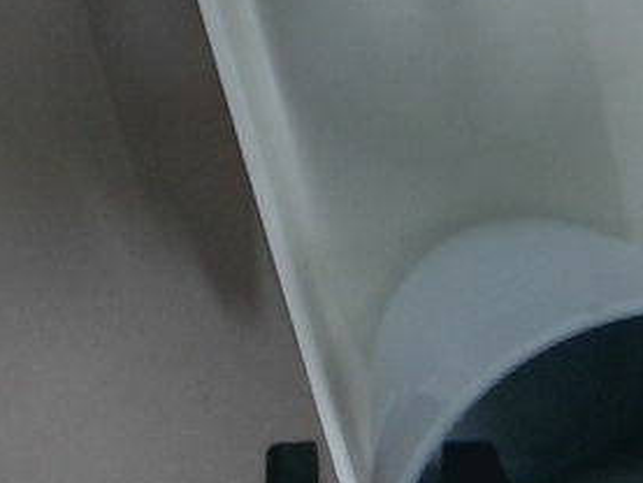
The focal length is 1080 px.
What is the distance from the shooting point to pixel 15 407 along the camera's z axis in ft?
0.69

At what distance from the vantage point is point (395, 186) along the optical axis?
0.678 ft

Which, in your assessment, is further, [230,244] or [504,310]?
[230,244]

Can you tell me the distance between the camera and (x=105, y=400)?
0.21m

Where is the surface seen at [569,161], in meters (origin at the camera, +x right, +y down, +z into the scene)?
(0.048, -0.015, 0.208)

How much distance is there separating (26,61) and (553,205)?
104mm

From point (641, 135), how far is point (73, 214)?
0.11 metres

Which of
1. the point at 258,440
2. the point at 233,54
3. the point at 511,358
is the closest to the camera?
the point at 511,358

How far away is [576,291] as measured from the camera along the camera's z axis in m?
0.15

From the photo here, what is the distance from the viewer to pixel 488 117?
205 mm

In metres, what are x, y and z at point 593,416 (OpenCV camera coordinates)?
(0.054, 0.035, 0.221)

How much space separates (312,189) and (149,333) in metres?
0.04

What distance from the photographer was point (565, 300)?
0.15 metres

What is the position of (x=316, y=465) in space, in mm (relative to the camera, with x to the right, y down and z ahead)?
(-1, 31, 155)

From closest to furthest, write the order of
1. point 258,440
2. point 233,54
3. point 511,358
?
1. point 511,358
2. point 233,54
3. point 258,440

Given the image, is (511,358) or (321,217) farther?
(321,217)

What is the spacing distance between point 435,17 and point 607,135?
0.04 metres

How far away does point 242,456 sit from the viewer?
0.715ft

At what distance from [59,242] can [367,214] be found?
0.06 meters

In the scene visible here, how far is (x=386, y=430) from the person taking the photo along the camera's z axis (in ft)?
0.54

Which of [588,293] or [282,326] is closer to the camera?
[588,293]

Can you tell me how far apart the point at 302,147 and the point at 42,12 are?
2.13 inches

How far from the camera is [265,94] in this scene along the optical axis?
200 millimetres
